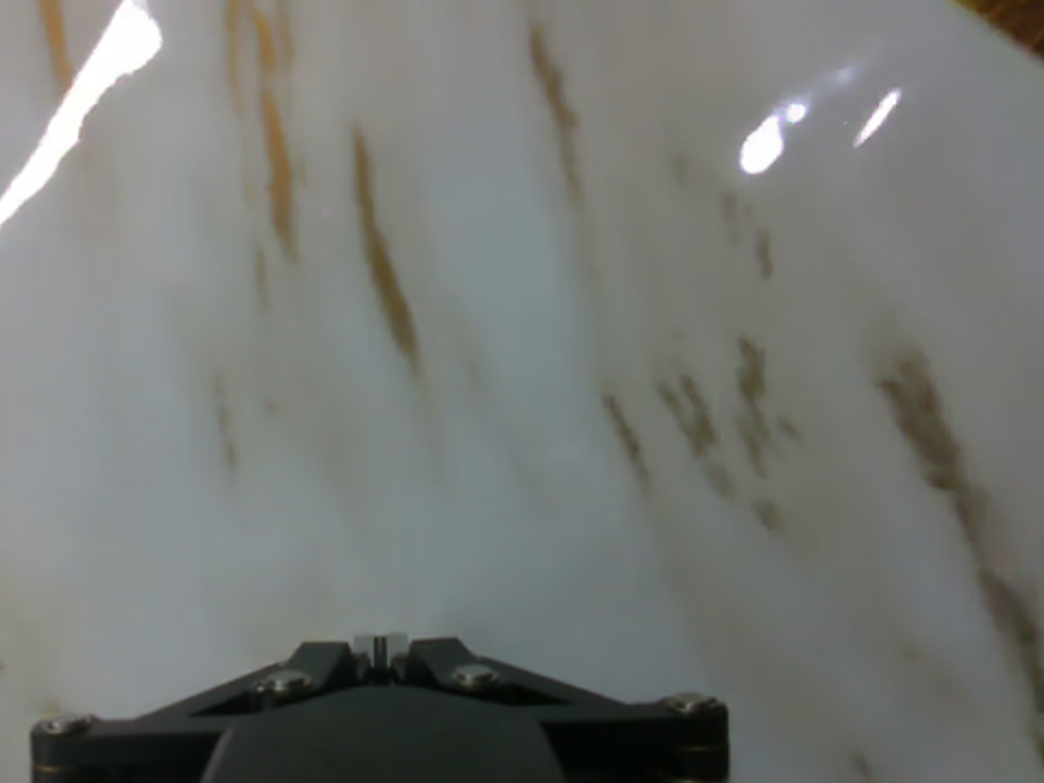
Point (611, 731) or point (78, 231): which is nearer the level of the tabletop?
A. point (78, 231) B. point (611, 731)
A
